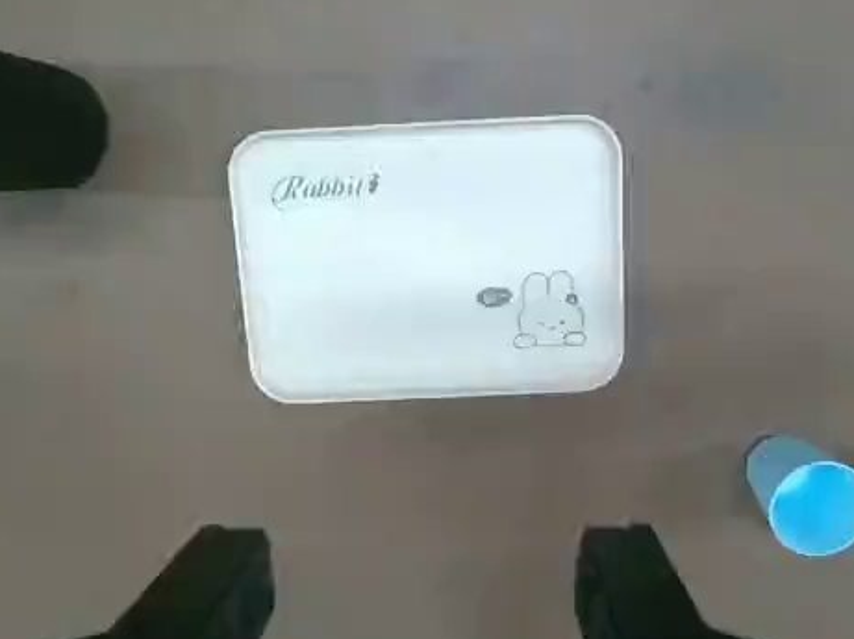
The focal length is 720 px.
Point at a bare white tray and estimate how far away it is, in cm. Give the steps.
Position in the image: (425, 258)
Edges: (237, 267), (622, 252)
Span in pixels = √((622 − 237)² + (267 − 252)²) = 385 px
Physical span ≈ 31.2 cm
Depth = focal length × physical span / span in pixels = 720 × 31.2 / 385 = 58.3 cm
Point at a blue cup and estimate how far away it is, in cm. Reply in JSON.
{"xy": [808, 497], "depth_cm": 53.6}
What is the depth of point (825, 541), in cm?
54.2
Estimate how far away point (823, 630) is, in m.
0.647
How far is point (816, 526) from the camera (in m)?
0.542
